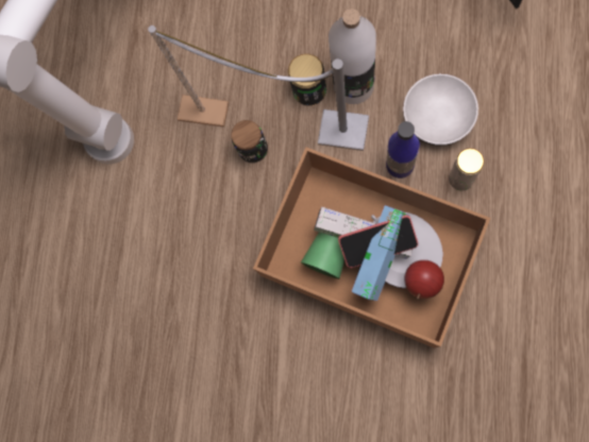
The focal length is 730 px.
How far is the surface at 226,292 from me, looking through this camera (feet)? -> 4.9 ft
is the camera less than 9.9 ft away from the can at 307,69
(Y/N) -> Y
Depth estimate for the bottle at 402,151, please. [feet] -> 4.5 ft
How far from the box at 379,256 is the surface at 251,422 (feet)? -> 1.4 ft
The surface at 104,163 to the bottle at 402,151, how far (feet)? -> 2.1 ft
